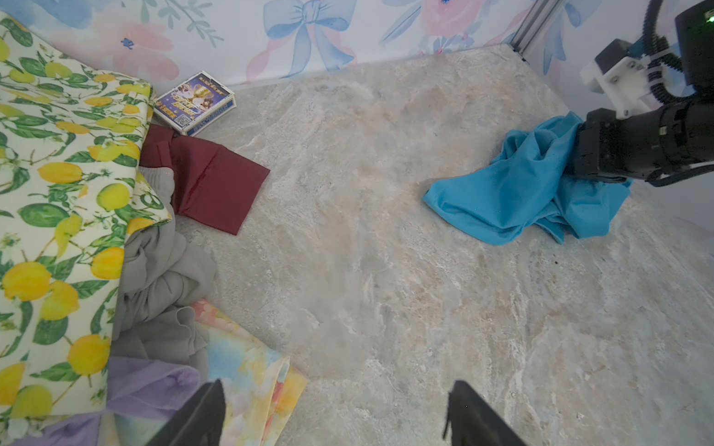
Of the spot at pixel (x=89, y=22) and the spot at pixel (x=165, y=292), the lower depth value goes to the spot at pixel (x=165, y=292).
Of the spot at pixel (x=201, y=394) and the spot at pixel (x=346, y=167), the lower depth value goes to the spot at pixel (x=201, y=394).
Of the spot at pixel (x=15, y=313) and the spot at pixel (x=296, y=350), the lower depth value goes to the spot at pixel (x=15, y=313).
